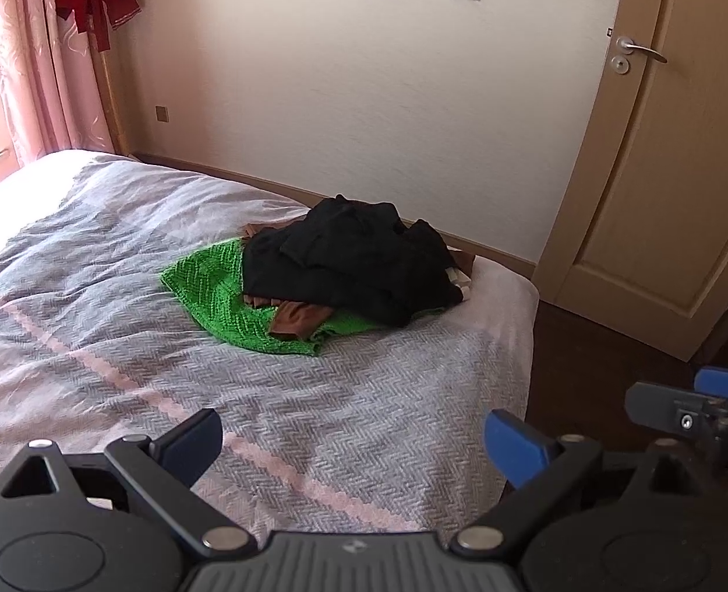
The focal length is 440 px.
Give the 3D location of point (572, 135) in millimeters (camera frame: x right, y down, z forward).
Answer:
(684, -533, 1261)

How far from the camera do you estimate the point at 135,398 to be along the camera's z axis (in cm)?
54.4

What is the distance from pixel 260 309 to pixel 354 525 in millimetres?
349

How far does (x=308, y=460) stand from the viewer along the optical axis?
0.509 meters

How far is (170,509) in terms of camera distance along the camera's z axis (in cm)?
6.6

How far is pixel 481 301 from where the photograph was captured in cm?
71.1

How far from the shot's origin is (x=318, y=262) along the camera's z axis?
66.1 cm

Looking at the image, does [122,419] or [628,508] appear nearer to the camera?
[628,508]

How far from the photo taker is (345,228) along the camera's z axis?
2.298ft

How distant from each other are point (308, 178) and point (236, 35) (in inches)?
27.47

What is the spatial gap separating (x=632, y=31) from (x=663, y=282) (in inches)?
34.18

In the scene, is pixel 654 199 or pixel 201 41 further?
pixel 201 41

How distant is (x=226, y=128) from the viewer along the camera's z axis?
1809mm

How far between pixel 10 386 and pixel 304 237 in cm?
55.3

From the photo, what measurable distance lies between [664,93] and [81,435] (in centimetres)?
158.1

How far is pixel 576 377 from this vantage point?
4.523 feet

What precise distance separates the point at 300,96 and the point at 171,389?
1.361 m

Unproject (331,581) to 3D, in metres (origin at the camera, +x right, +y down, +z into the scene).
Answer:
(-0.004, 0.039, 0.052)

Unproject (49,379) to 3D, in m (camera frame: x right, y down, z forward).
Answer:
(-0.486, 0.124, 0.545)

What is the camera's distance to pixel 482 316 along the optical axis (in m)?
0.683

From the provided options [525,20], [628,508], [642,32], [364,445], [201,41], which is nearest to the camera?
[628,508]

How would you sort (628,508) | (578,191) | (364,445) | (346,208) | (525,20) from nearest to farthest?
(628,508) < (364,445) < (346,208) < (525,20) < (578,191)

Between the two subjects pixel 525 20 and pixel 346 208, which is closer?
pixel 346 208
